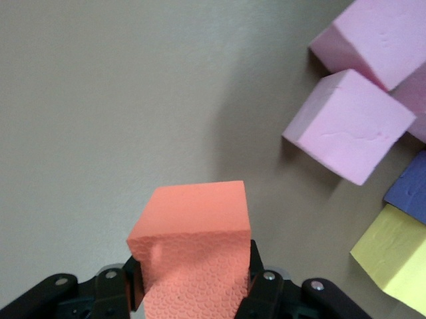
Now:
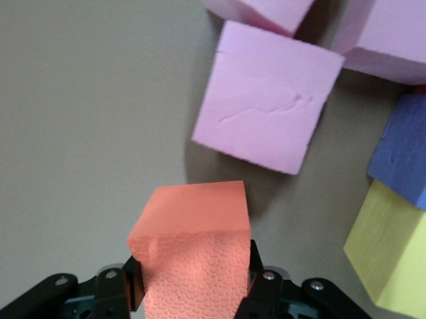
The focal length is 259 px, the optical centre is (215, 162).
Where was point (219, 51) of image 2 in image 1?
[337, 87]
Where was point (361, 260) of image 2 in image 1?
[369, 260]
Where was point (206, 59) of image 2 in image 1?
[295, 82]
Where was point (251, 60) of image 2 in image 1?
[357, 100]
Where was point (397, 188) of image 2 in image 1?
[412, 212]
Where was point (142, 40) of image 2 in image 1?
[250, 51]
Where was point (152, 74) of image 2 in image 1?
[249, 80]
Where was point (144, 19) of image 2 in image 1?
[258, 37]
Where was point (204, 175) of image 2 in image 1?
[263, 171]
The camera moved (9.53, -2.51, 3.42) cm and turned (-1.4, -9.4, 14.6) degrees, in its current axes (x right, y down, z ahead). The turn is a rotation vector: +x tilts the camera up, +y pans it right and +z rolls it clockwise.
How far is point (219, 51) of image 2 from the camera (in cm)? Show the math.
Same point in image 1: (337, 87)
Lens distortion: small
With the camera's turn undone = (337, 87) rotated by (1.4, 9.4, -14.6) degrees = (368, 36)
Parallax in x = 368 - 219 = 149 px
Pixels from centre = 368 - 215 = 153 px
Depth = (focal length × move right - pixels from centre × move ahead) / parallax = (259 × 9.53 - 153 × 3.42) / 149 = (2468.27 - 523.26) / 149 = 1945.01 / 149 = 13.1 cm
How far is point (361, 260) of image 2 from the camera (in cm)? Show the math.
Same point in image 1: (369, 260)
Lens distortion: small
With the camera's turn undone = (369, 260) rotated by (1.4, 9.4, -14.6) degrees = (454, 212)
Parallax in x = 454 - 361 = 93 px
Pixels from centre = 454 - 215 = 239 px
Depth = (focal length × move right - pixels from centre × move ahead) / parallax = (259 × 9.53 - 239 × 3.42) / 93 = (2468.27 - 817.38) / 93 = 1650.89 / 93 = 17.8 cm
